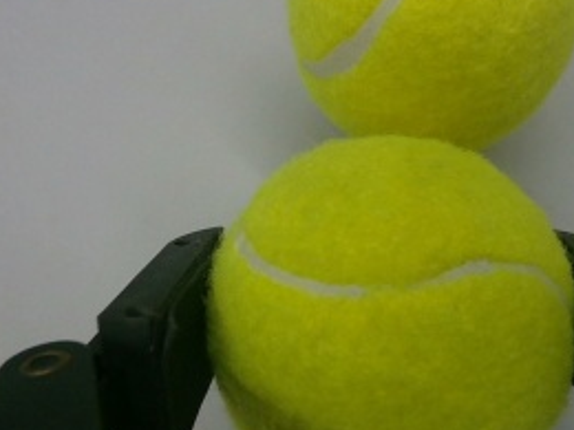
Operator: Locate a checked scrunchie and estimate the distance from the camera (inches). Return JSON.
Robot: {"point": null, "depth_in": null}
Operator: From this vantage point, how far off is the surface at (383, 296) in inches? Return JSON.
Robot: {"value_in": 2.4}
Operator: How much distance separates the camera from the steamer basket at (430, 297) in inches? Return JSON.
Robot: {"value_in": null}
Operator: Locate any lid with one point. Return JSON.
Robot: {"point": null}
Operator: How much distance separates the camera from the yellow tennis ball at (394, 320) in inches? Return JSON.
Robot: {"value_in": 2.4}
